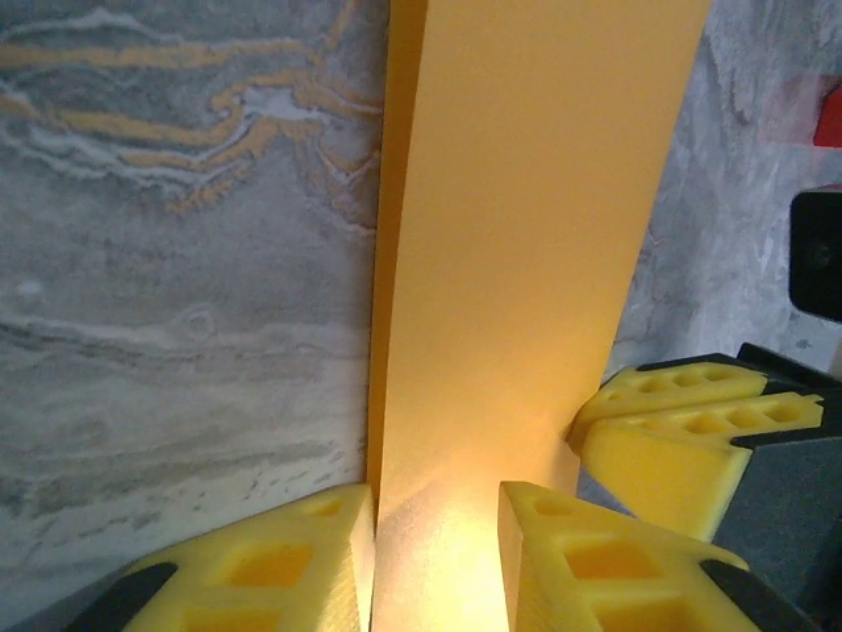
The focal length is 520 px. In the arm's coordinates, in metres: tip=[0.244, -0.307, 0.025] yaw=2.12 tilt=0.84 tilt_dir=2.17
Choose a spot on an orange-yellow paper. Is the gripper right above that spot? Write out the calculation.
Orange-yellow paper: pixel (533, 108)
Spot straight below the gripper: (400, 488)
Offset right in the image ≈ 0.029 m
Offset up in the image ≈ 0.067 m
Image right, in the arm's axes = (cos(yaw), sin(yaw)) = (cos(2.12), sin(2.12)) = (-0.522, 0.853)
Image up, in the arm's axes = (-sin(yaw), cos(yaw)) = (-0.853, -0.522)
Move = offset right · image right + offset up · image up = 0.029 · (-0.522, 0.853) + 0.067 · (-0.853, -0.522) = (-0.072, -0.010) m
New position = tip + move = (0.244, -0.307) + (-0.072, -0.010) = (0.172, -0.317) m
Distance to move = √((-0.072)² + (-0.010)²) = 0.073 m
Lined up (within 0.02 m)? 0.073 ≥ 0.02, so no
